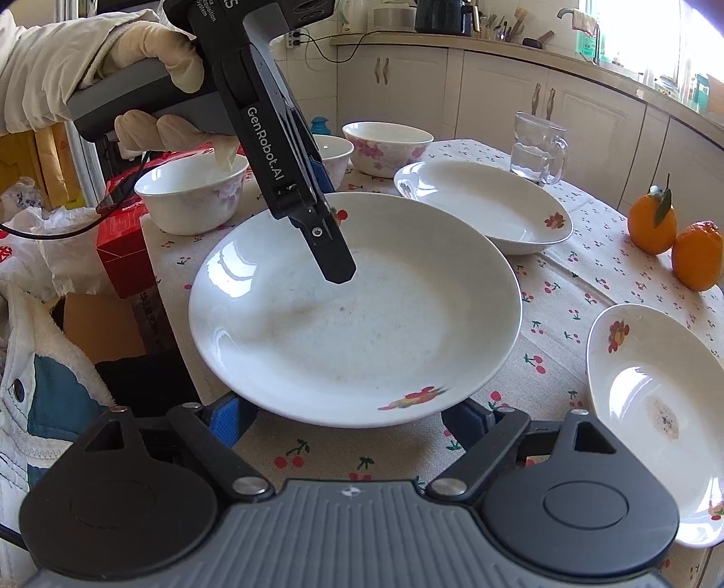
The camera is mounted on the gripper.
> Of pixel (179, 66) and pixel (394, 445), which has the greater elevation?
Pixel (179, 66).
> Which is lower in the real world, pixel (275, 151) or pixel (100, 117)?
Pixel (275, 151).
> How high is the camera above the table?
Approx. 14.9 cm.
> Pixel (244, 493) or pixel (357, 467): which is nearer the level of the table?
Pixel (357, 467).
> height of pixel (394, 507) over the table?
Approx. 8.9 cm.
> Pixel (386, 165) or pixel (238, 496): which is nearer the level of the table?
Pixel (386, 165).
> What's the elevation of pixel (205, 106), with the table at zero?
Approx. 12.6 cm.
